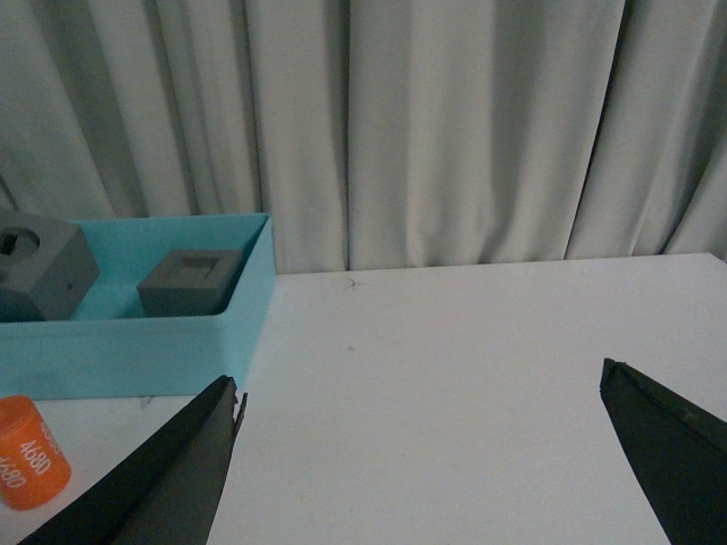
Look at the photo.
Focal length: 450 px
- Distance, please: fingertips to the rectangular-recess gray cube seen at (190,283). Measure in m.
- 0.438 meters
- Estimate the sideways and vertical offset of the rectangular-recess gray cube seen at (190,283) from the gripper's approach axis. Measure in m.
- Left by 0.198 meters, then down by 0.181 meters
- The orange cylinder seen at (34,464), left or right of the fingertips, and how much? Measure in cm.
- Left by 26.3 centimeters
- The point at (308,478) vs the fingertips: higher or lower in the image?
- Lower
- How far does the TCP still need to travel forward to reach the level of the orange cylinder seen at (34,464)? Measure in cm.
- 15.1 centimeters
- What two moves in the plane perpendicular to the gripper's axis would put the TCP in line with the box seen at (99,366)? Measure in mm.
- Left by 265 millimeters, then down by 221 millimeters
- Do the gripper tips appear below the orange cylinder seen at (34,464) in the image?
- No
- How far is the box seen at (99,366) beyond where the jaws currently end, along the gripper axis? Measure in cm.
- 25.6 centimeters
